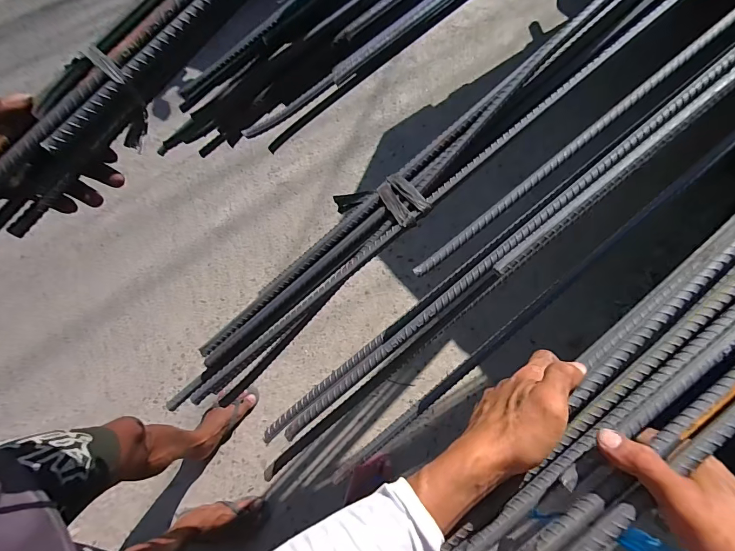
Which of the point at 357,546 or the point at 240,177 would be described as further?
the point at 240,177

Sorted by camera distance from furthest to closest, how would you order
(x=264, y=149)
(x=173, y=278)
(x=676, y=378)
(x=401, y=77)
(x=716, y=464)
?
(x=401, y=77) > (x=264, y=149) > (x=173, y=278) > (x=676, y=378) > (x=716, y=464)

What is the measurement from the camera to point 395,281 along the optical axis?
1444 mm

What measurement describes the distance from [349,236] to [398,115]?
1508mm

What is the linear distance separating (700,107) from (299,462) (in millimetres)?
1241

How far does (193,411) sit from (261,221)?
71.7 centimetres

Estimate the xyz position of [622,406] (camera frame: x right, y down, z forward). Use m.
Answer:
(0.192, 0.098, 0.290)

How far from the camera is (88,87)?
0.990ft

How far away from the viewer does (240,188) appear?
157.5cm

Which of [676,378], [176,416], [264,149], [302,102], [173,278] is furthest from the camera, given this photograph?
[264,149]

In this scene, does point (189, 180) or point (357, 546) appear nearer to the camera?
point (357, 546)

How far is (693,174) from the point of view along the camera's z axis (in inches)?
15.08

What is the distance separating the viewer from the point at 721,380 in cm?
26.5

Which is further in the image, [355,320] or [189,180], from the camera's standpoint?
[189,180]

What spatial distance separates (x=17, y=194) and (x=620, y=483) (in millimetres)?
535

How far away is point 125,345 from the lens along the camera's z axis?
132.1cm

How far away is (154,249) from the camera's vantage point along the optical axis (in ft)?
4.775

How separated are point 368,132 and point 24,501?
1.602 m

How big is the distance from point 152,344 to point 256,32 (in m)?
1.176

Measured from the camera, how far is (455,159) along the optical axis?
412 millimetres

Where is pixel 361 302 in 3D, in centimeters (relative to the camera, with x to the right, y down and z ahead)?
(-2.1, 9.7, 140.5)

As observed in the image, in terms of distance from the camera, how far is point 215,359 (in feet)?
1.463

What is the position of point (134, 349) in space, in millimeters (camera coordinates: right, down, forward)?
(-798, 252, 1324)
